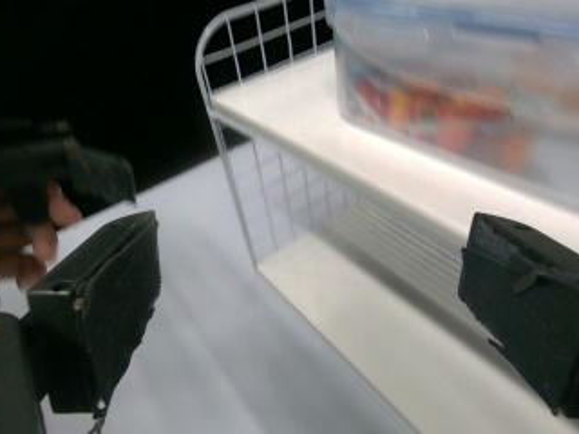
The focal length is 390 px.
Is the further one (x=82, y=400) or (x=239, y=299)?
(x=239, y=299)

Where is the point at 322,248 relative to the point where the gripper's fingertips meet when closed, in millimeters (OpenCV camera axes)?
(31, 27, 307)

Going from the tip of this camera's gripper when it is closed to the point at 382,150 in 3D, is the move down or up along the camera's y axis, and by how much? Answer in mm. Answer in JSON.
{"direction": "up", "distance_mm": 41}

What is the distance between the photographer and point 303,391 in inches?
12.59

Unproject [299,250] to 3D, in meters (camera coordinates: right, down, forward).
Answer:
(0.010, 0.036, 0.422)

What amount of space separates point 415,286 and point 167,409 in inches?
9.51

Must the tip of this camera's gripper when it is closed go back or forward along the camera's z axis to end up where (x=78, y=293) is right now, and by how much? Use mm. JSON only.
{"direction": "back", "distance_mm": 51}

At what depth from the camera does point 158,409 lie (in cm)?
32.0

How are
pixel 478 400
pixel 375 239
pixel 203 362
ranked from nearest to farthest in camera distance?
pixel 478 400 < pixel 203 362 < pixel 375 239

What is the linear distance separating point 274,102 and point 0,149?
16.5cm

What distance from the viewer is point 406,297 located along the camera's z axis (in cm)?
36.2

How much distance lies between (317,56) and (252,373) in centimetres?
27.4

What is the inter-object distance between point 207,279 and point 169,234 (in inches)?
3.96

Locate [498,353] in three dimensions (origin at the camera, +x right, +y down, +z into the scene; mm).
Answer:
(162, 106, 312)

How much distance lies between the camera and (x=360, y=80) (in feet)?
0.719

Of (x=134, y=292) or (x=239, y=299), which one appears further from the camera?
(x=239, y=299)

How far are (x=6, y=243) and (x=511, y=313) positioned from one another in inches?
10.96

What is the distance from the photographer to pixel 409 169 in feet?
0.638

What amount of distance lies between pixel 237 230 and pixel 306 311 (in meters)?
0.156

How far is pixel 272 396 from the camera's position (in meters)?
0.319

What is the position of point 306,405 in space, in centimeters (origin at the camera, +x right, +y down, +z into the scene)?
(1.3, 14.9, 31.0)

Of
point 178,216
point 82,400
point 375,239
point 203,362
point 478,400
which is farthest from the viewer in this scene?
point 178,216

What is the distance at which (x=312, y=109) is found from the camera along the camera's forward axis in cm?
25.5

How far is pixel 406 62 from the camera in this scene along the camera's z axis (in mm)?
197

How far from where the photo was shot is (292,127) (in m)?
0.239

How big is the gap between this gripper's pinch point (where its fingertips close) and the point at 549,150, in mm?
121

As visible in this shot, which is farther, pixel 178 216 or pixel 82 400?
pixel 178 216
